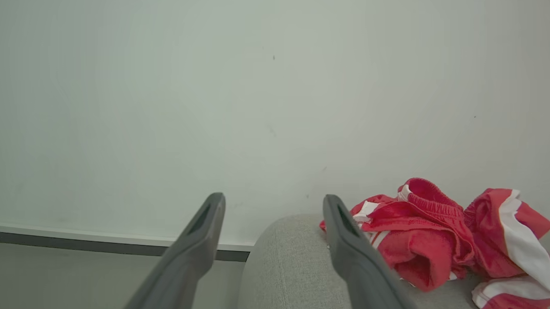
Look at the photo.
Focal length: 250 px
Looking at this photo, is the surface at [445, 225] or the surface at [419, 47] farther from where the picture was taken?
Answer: surface at [419, 47]
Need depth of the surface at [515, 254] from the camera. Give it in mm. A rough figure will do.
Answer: 230
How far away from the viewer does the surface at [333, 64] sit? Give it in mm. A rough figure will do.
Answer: 594
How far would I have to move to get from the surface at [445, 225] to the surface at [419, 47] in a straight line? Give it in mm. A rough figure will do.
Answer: 487
